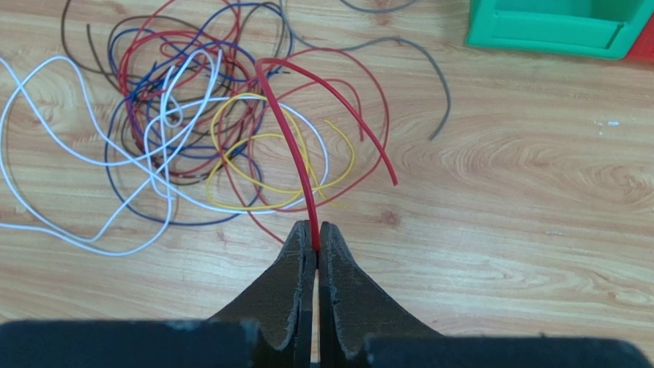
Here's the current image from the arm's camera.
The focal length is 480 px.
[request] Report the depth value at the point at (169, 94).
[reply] roughly 14.2in
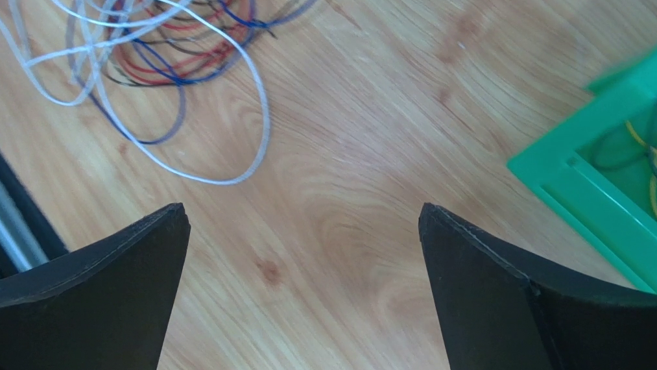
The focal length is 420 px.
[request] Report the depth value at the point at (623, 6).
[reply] roughly 7.7in
